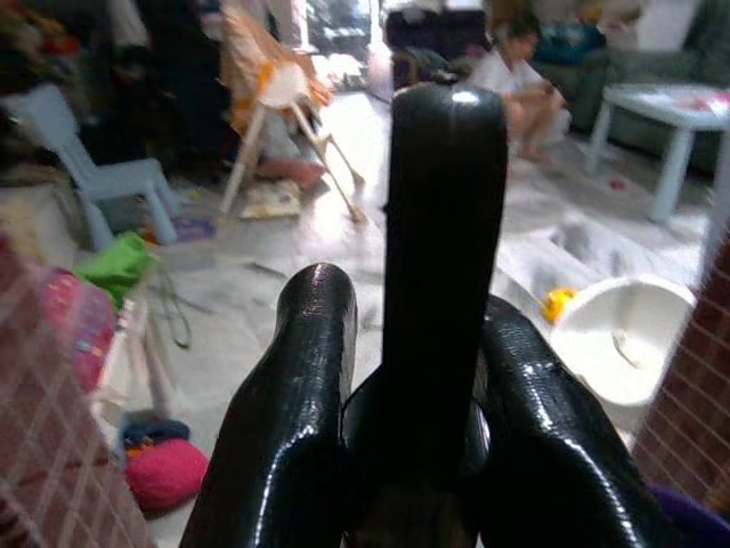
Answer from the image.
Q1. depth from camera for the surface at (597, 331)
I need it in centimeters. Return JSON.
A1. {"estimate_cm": 119.9}

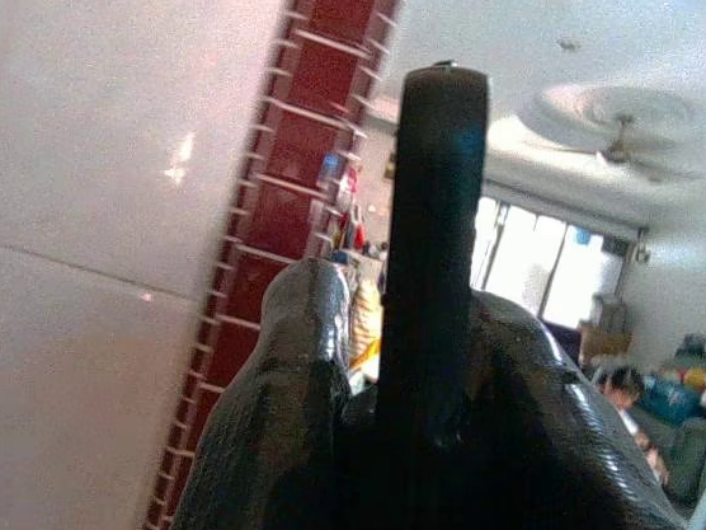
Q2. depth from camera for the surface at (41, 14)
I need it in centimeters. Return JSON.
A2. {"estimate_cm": 38.2}

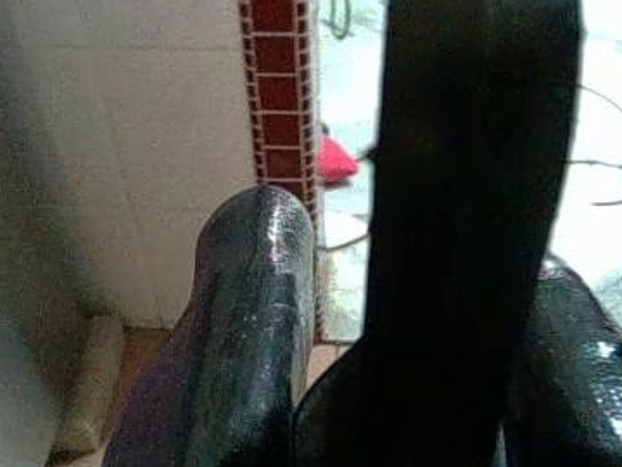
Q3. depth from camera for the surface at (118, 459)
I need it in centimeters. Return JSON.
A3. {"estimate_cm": 6.2}

